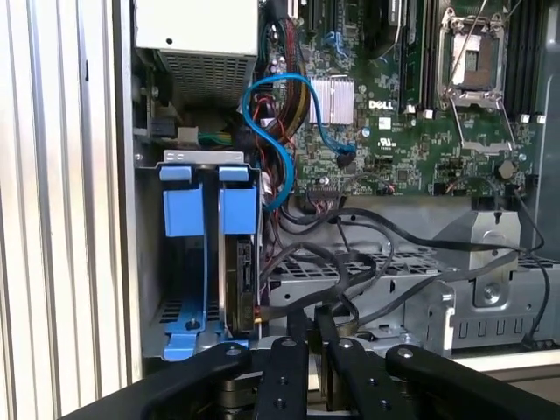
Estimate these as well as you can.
What distance separates point <532, 145> from the camera? Round it. Don't use digits. Answer: thirty-nine centimetres
Measure point <532, 145> to point <395, 378>, straight line. Round it. Don't use digits. Answer: forty centimetres
How far into the scene is point <61, 374>, counting from the camera? Round it. Don't use digits. Answer: thirty-three centimetres
Which is nearest the camera out of point <32, 189> and point <395, 378>? Answer: point <395, 378>
For this image, determine the depth of point <236, 66>. Round it. Don't use digits. Answer: twenty centimetres
What is the distance between the camera and point <491, 234>? Round it. Don't use digits. Answer: thirty centimetres
